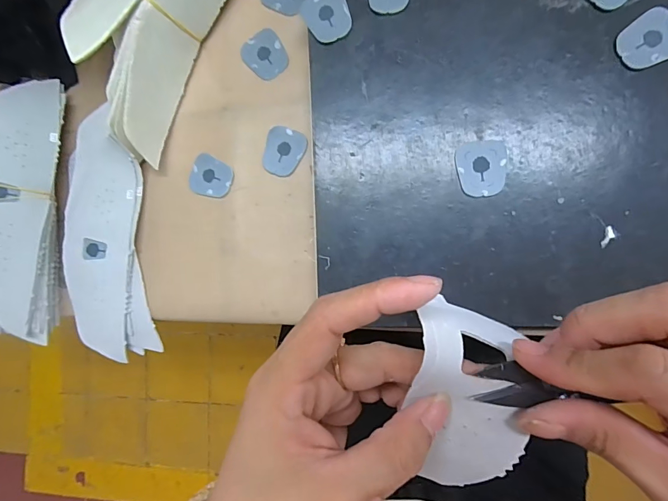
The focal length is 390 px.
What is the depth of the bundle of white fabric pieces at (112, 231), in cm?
33.5
